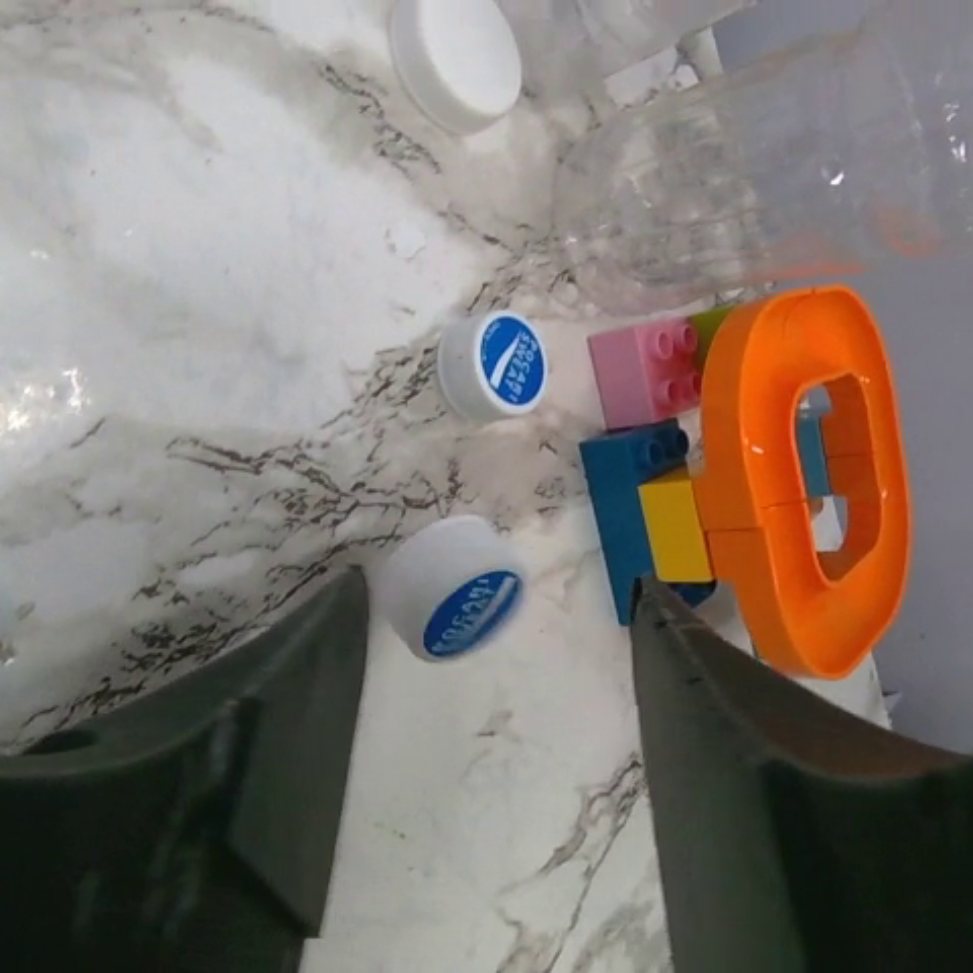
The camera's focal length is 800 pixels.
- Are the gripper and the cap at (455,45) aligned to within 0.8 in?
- no
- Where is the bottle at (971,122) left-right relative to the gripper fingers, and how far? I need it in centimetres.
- 11.0 cm to the right
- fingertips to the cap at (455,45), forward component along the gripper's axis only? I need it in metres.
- 0.151 m
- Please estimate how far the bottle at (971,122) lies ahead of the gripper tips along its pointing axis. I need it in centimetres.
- 10.6 cm
